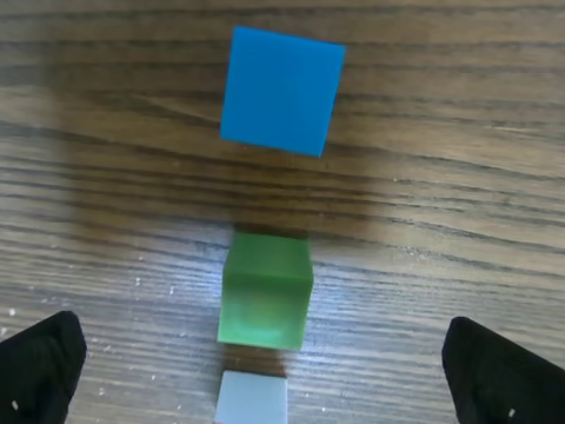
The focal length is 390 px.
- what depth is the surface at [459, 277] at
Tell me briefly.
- 139mm, roughly.
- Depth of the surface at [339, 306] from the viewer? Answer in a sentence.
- I'd say 143mm.
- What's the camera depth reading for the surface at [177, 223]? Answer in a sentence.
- It's about 132mm away.
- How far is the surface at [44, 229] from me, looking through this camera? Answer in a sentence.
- The camera is 132mm from the surface at [44, 229].
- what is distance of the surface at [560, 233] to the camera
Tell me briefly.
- Approximately 134mm.
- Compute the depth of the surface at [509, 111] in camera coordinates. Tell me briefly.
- Roughly 120mm from the viewpoint.
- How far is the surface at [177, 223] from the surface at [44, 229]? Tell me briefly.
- 49mm or so.
